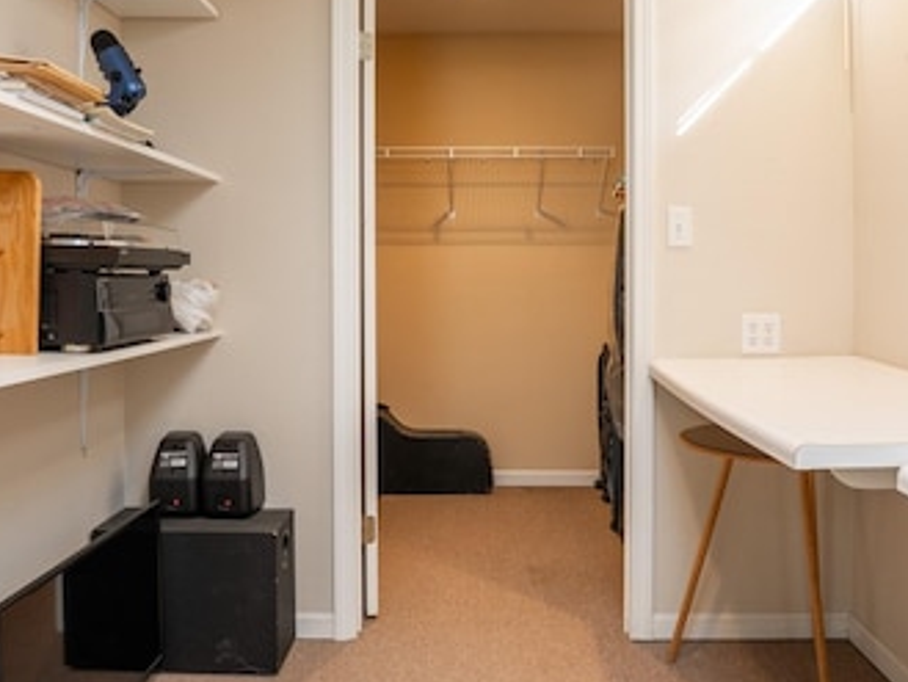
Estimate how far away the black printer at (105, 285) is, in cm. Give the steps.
Edges: (40, 261), (191, 261)
Physical size ~ 30.1 cm
Apparent size = 191 - 40 = 151 px
Focal length ~ 760 px
Depth = focal length * physical size / apparent size = 760 * 30.1 / 151 = 151.5 cm
